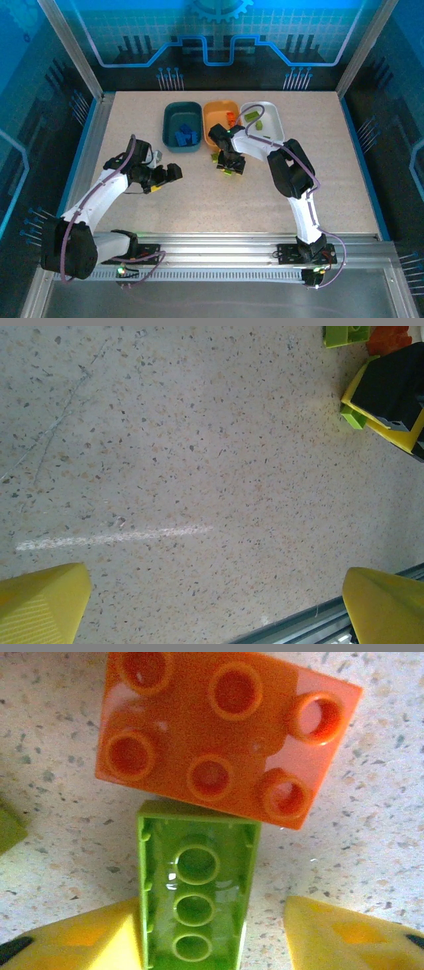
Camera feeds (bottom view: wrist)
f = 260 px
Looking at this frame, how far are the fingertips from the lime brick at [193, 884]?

2.6 centimetres

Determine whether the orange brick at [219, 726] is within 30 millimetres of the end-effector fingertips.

no

